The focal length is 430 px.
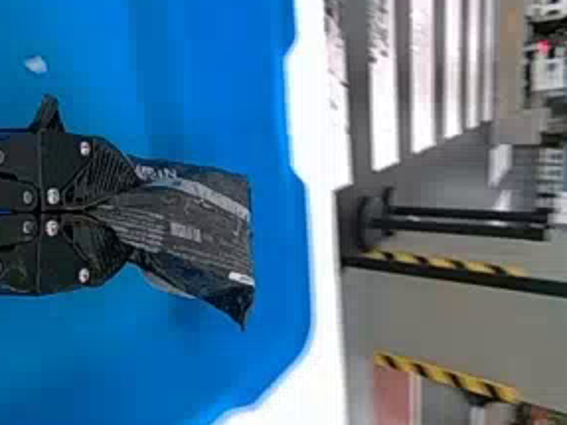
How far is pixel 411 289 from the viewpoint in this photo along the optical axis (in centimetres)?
238.9

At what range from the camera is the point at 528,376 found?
2.156 meters

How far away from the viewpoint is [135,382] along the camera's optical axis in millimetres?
234

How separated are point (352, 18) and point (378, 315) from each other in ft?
5.391

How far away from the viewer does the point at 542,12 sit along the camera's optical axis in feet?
24.843

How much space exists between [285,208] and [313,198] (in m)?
0.164

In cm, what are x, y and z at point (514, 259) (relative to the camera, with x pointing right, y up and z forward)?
(119.1, -24.5, 223.3)

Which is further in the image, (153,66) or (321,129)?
(321,129)

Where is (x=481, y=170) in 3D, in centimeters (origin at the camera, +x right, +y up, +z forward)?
(245.4, 51.8, 538.0)

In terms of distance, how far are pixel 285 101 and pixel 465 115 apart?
468.7cm

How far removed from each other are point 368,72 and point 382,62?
0.210 meters

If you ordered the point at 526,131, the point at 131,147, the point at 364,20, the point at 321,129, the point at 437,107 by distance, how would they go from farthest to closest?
the point at 526,131 → the point at 437,107 → the point at 364,20 → the point at 321,129 → the point at 131,147

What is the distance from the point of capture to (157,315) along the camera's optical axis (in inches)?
10.77

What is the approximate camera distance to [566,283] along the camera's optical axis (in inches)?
52.09

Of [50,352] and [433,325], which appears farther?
[433,325]

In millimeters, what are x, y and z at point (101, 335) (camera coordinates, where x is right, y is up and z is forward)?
(-104, -70, 240)

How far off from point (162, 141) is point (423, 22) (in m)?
3.280

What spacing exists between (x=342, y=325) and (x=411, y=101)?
165.9 centimetres

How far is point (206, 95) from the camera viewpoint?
0.278m

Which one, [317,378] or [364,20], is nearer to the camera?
[317,378]

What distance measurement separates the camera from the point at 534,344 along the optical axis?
2107 millimetres

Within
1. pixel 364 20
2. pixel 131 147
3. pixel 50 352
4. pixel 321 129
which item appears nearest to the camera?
pixel 50 352

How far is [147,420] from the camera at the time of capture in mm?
213
